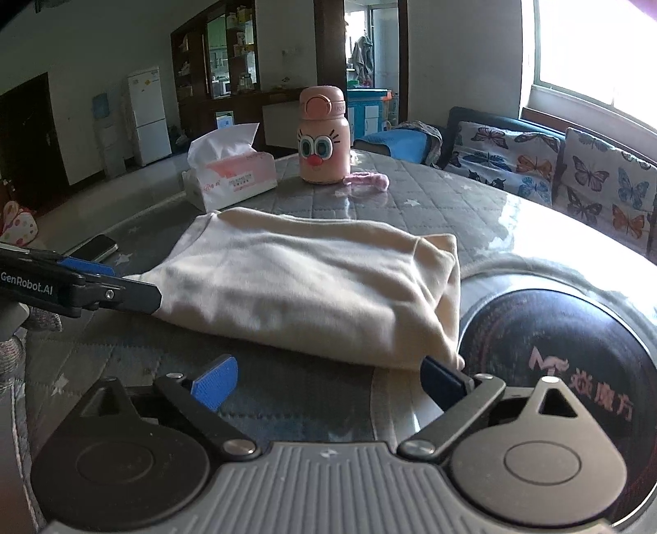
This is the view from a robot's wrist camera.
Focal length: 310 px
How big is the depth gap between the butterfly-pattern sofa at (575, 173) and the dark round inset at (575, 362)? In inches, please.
36.3 inches

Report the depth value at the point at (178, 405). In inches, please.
2.7 inches

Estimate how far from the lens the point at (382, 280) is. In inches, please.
8.6 inches

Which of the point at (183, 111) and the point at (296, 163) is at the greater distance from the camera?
the point at (183, 111)

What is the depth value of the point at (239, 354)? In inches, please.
8.0 inches

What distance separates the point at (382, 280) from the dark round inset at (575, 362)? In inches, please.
7.0 inches

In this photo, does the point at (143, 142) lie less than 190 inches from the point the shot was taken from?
yes

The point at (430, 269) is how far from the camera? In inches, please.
9.5 inches

